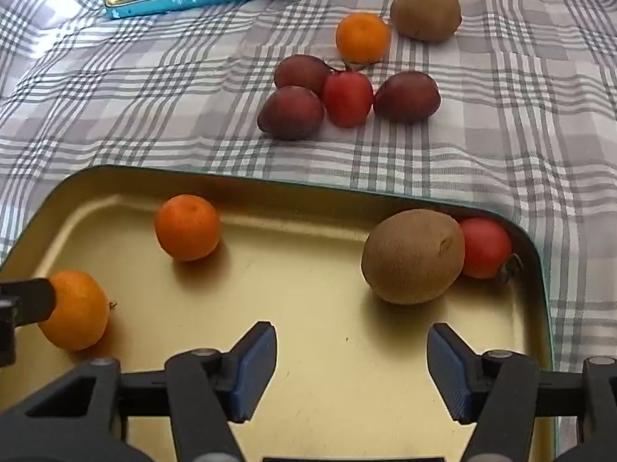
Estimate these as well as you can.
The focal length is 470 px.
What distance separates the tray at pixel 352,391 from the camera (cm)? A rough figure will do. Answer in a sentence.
The tray at pixel 352,391 has a depth from the camera of 22 cm.

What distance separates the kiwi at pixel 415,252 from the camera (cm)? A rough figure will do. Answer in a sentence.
The kiwi at pixel 415,252 has a depth from the camera of 23 cm.

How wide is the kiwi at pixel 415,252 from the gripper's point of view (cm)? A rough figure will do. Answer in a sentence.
A grasp on the kiwi at pixel 415,252 requires a jaw opening of about 5 cm.

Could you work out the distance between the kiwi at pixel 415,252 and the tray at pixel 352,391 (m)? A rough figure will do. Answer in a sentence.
The distance of the kiwi at pixel 415,252 from the tray at pixel 352,391 is about 0.08 m.

